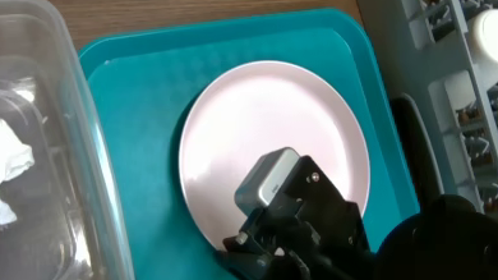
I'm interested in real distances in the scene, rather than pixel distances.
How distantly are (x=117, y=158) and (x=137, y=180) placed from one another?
2.3 cm

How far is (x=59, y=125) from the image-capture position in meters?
0.306

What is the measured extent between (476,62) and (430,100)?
0.053 metres

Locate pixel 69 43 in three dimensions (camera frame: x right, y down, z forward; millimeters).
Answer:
(-97, -52, 228)

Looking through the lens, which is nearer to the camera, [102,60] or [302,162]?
[302,162]

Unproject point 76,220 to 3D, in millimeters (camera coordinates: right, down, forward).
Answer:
(-127, 59, 302)

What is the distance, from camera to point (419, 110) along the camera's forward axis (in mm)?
422

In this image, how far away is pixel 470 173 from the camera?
0.390 meters

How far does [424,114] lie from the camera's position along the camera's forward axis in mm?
416

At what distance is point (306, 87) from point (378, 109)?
9.1 centimetres

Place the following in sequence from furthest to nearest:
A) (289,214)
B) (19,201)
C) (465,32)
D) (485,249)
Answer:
(465,32) > (19,201) > (289,214) > (485,249)

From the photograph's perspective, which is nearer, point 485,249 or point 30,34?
point 485,249

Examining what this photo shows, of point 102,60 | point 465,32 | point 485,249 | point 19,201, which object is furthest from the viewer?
point 465,32

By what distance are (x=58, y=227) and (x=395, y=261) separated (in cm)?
23.8

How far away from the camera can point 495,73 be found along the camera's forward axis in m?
0.378

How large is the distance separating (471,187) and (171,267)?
0.288 meters

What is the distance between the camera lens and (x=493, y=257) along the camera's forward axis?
14.7 cm

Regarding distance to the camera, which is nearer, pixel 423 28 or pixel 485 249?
pixel 485 249

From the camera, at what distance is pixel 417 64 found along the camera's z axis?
0.413 meters

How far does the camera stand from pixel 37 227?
0.291 m

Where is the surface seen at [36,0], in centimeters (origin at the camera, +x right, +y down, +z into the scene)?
(-11.5, -7.5, 23.0)

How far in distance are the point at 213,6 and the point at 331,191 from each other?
22.5 cm

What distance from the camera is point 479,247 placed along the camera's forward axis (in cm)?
15.1
